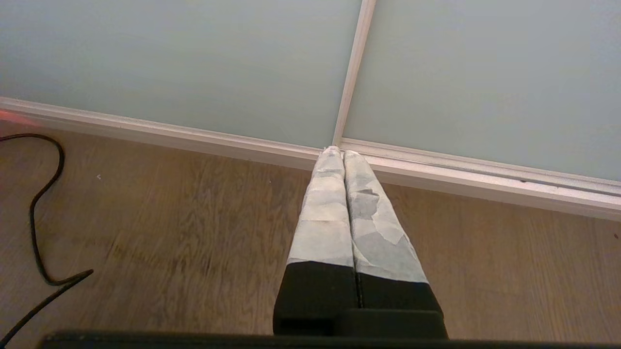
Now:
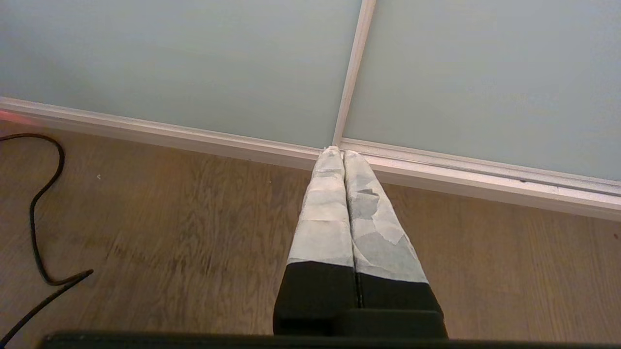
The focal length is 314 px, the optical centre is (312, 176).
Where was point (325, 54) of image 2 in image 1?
[325, 55]
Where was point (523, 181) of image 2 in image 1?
[523, 181]
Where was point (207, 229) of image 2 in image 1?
[207, 229]
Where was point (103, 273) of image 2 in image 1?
[103, 273]
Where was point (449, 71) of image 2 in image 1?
[449, 72]
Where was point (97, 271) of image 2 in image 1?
[97, 271]
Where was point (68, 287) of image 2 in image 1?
[68, 287]
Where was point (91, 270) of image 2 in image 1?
[91, 270]
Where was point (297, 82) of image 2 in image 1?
[297, 82]
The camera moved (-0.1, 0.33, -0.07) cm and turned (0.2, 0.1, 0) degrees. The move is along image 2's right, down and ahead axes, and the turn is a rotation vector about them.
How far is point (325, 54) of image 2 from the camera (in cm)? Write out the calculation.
In image 1: (325, 55)
Lens distortion: small
With the camera's turn undone = (325, 55) rotated by (-0.2, -0.1, 0) degrees = (324, 56)
Parallax in y = 56 - 54 = 2 px, too small to triangulate
Depth by eye ≈ 47.1 cm
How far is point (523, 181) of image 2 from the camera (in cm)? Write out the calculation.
In image 1: (523, 181)
Lens distortion: small
With the camera's turn undone = (523, 181) rotated by (-0.2, -0.1, 0) degrees = (522, 182)
Parallax in x = 522 - 523 = -1 px, too small to triangulate
Depth by eye ≈ 76.3 cm
